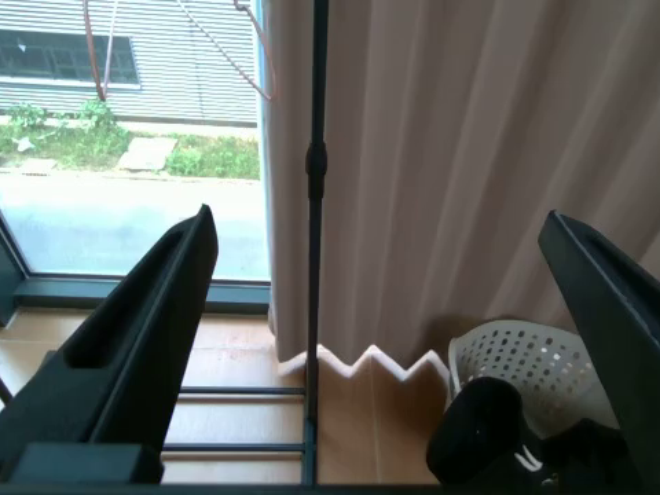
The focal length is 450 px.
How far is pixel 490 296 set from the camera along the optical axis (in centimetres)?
108.6

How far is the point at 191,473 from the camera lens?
3.597 feet

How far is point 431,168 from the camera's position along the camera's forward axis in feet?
2.838

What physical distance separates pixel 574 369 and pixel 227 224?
103.2 centimetres

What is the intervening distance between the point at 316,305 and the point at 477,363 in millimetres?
512

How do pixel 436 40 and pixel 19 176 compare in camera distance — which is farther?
pixel 19 176

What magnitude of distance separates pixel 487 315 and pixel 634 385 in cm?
108.4

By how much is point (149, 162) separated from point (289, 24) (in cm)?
67.9

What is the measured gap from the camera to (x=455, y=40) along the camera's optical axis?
2.286 feet

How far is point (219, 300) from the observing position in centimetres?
146.9

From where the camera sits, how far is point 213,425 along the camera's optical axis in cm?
119.3

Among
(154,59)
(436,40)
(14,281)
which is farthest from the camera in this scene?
(14,281)

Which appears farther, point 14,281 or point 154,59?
point 14,281

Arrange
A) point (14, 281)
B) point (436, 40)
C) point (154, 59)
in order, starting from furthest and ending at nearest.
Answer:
point (14, 281)
point (154, 59)
point (436, 40)

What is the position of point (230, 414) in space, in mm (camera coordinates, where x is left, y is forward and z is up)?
(271, 1220, -458)

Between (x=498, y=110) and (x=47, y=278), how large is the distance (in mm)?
1470

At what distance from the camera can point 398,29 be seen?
0.699 meters

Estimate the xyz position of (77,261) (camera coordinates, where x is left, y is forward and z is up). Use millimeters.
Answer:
(826, 1480, -48)

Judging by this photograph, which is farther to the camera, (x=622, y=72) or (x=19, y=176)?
(x=19, y=176)

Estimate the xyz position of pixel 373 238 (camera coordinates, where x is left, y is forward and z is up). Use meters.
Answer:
(-0.099, 1.000, 0.020)

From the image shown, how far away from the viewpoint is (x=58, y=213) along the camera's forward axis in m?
1.340

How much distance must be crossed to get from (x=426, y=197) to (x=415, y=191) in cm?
2.6

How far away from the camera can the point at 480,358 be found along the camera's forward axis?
3.768 ft
